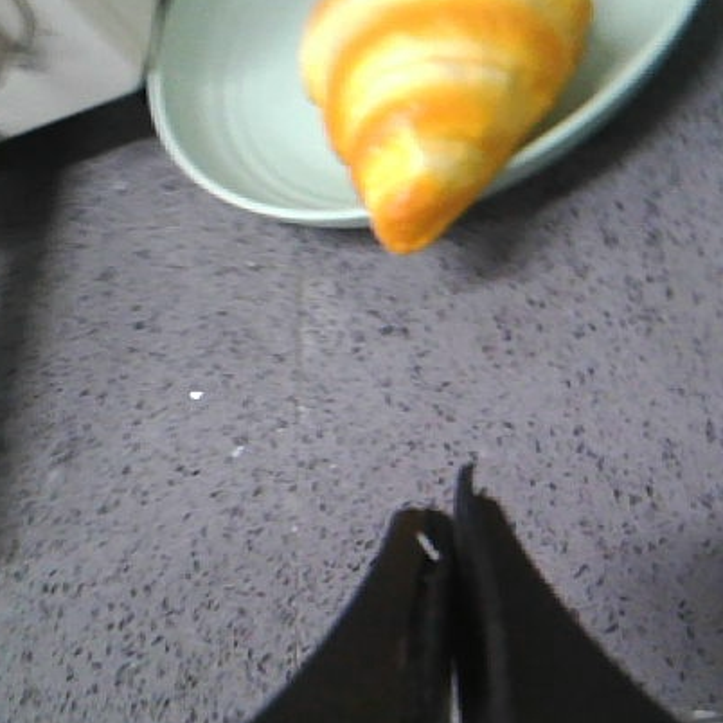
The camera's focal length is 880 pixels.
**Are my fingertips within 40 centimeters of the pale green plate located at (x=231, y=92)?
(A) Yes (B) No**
A

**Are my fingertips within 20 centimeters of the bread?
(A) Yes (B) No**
A

